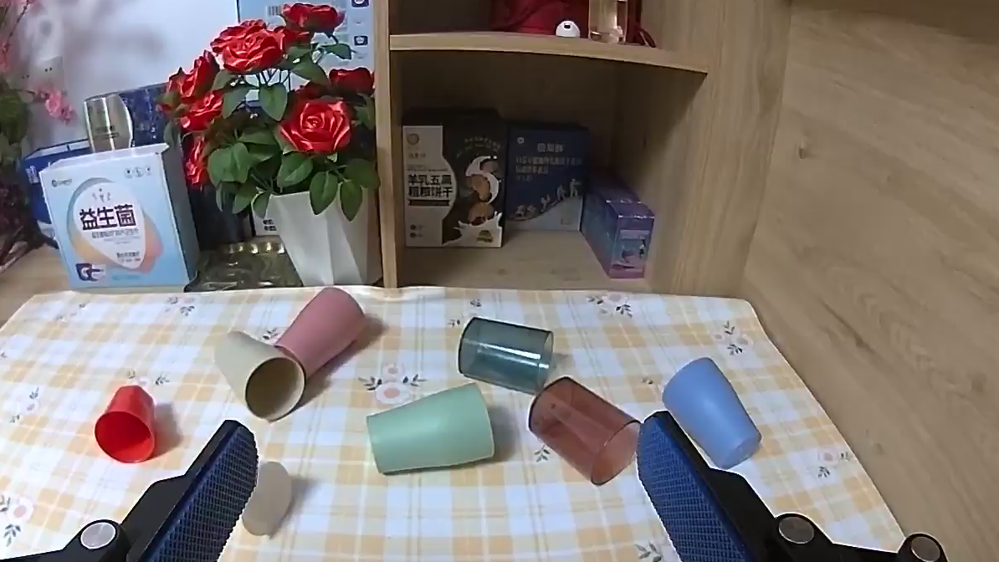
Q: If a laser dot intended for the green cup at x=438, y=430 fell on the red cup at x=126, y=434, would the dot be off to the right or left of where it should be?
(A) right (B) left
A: (B) left
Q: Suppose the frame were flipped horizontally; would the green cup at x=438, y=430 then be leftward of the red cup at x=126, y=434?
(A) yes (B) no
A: (A) yes
